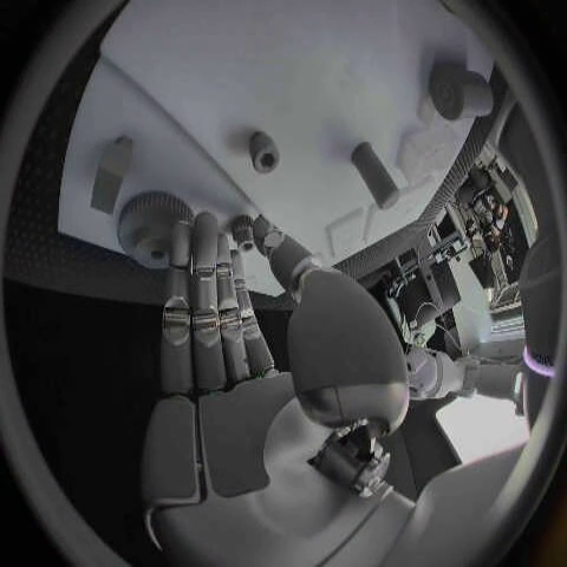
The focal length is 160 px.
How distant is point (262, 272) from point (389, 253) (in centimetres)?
48.1

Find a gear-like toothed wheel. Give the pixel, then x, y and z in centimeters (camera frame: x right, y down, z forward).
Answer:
(151, 226), at (-8.4, -3.0, 8.2)

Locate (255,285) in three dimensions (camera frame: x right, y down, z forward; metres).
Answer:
(-0.042, 0.004, 0.286)

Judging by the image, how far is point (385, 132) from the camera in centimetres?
7.9

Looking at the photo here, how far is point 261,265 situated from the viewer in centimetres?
22.4

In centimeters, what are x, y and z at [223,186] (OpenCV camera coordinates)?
(-3.8, -5.3, 9.7)

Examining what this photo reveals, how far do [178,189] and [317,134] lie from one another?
8.9 cm

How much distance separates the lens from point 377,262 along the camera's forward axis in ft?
1.771

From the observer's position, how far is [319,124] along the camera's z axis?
0.225 ft

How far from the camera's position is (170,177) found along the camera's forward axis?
0.245ft

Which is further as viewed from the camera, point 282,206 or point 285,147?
point 282,206

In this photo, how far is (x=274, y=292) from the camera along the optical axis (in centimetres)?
36.7

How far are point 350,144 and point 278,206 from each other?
6.4cm

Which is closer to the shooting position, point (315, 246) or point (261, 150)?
point (261, 150)

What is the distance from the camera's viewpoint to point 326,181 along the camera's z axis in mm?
110

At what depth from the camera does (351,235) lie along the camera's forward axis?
0.735 ft

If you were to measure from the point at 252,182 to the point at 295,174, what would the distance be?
0.029 m

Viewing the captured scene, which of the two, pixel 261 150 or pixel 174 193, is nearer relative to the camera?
pixel 261 150
